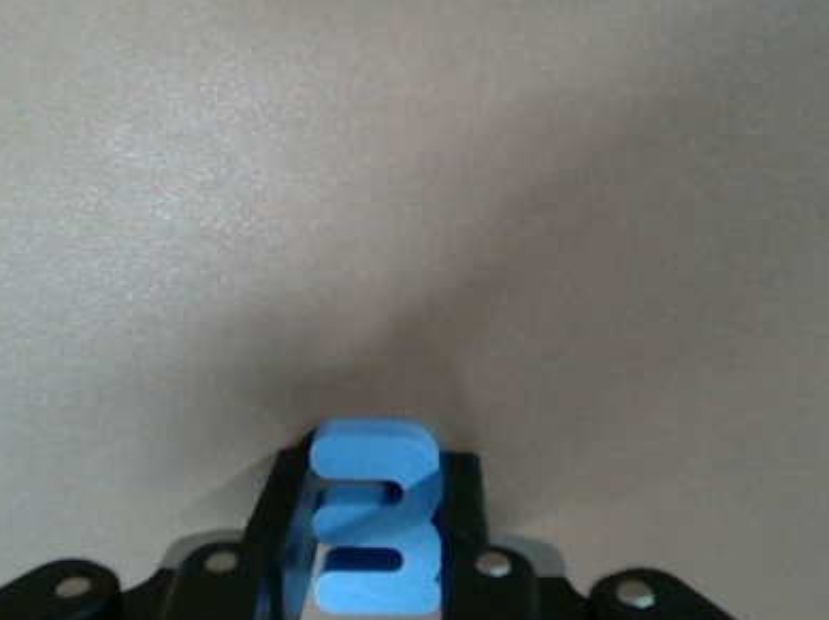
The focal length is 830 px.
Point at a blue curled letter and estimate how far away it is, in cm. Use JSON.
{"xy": [382, 565], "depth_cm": 15.2}
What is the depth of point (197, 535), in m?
0.16
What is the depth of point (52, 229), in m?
0.15
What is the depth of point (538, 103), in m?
0.14
